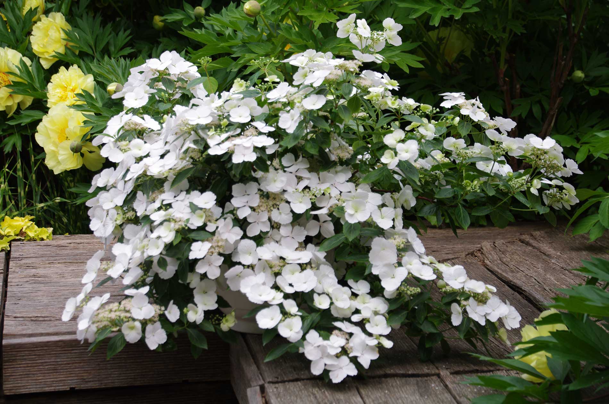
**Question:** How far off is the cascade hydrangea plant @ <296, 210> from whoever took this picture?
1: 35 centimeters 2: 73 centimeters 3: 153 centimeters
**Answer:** 3

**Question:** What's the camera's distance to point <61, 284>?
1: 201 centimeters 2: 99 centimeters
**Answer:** 1

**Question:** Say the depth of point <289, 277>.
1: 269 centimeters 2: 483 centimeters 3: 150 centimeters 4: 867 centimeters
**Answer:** 3

